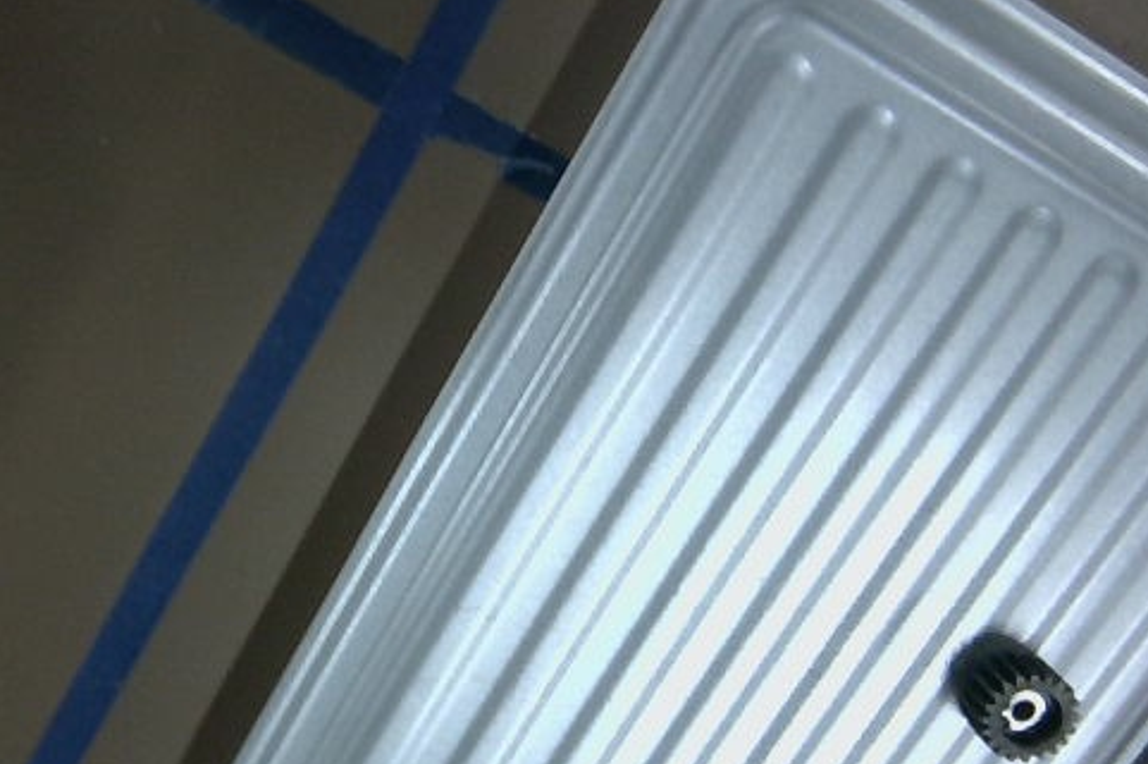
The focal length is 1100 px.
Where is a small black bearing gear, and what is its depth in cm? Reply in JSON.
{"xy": [1020, 707], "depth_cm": 23.7}
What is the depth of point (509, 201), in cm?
21.1
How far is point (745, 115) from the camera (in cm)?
20.8
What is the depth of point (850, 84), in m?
0.208
